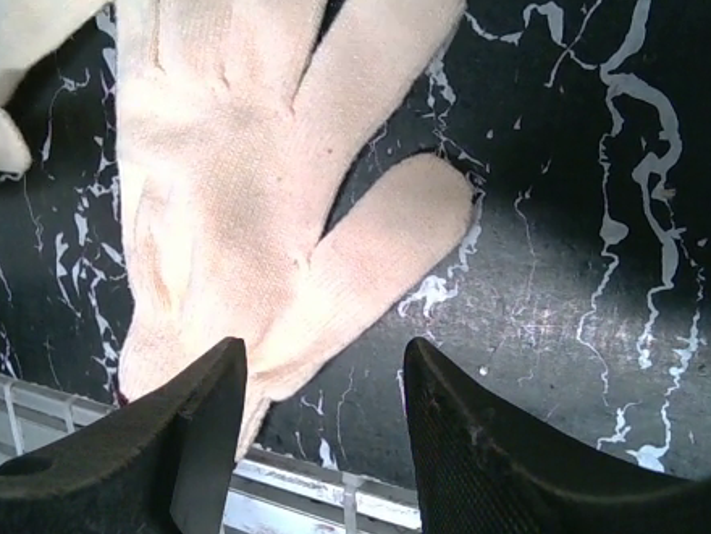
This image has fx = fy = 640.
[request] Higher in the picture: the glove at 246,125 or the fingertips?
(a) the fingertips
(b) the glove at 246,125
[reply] (b)
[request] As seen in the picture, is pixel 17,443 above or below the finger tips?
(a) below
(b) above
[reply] (a)
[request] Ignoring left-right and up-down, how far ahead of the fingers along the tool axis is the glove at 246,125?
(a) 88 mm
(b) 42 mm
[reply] (a)
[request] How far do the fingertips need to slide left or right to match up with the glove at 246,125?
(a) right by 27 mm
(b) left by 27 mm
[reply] (b)
